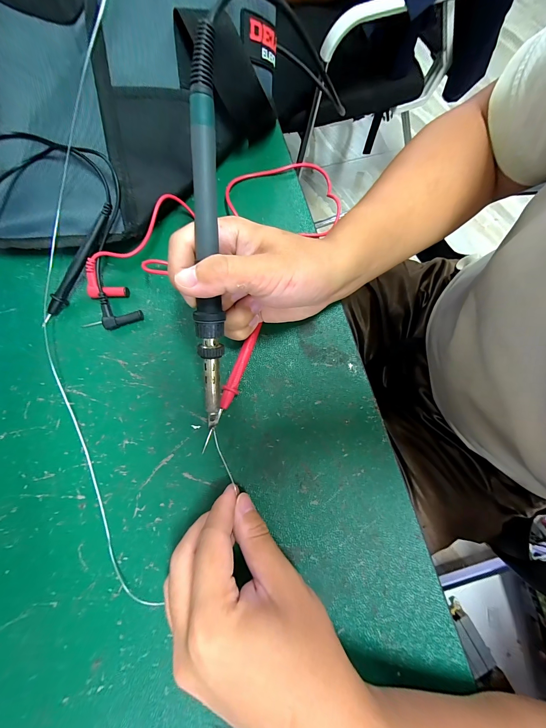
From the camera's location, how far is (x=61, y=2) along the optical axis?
0.25 m

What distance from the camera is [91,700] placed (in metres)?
0.19

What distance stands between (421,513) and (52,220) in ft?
1.71

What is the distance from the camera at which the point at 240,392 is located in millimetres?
241

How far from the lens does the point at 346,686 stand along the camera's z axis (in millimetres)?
135

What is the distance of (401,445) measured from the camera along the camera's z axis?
41.1 cm

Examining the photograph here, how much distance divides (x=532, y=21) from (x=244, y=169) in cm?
235.8

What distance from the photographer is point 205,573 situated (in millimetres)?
147

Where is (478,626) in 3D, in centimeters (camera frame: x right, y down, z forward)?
(49.7, 63.4, 67.0)

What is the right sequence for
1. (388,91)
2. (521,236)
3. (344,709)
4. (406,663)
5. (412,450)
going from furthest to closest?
(388,91), (412,450), (521,236), (406,663), (344,709)

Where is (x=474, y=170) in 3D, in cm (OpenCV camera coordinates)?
(17.3, -16.7, 23.9)

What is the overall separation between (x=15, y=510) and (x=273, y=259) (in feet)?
0.92

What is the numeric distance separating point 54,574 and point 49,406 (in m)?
0.13

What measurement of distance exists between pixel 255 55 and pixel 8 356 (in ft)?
1.17

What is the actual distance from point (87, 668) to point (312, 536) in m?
0.18

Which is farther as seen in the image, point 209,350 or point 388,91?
point 388,91

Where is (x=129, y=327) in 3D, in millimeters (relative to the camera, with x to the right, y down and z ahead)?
(-133, -34, 256)

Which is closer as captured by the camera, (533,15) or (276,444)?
(276,444)

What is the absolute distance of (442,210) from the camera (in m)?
0.25

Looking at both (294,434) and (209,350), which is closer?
(209,350)

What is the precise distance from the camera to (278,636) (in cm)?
13.5

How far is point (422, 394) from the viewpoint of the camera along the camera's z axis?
396 mm

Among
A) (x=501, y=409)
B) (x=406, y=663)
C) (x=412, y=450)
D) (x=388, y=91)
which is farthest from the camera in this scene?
(x=388, y=91)
